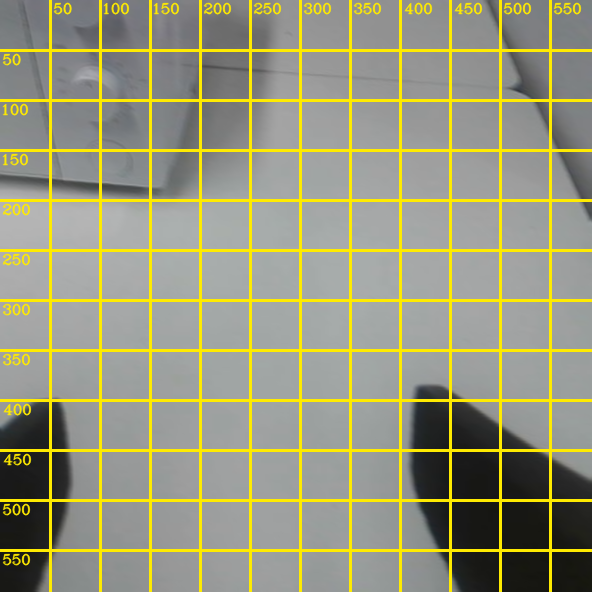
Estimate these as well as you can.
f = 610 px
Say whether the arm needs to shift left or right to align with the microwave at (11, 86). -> The side of the gripper that the microwave at (11, 86) is on is the left.
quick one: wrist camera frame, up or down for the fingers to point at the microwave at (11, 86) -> Going by the hand-eye camera, the hand must shift toward the microwave at (11, 86) up.
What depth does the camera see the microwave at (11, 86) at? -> The microwave at (11, 86) has a depth from the camera of 18.5 inches.
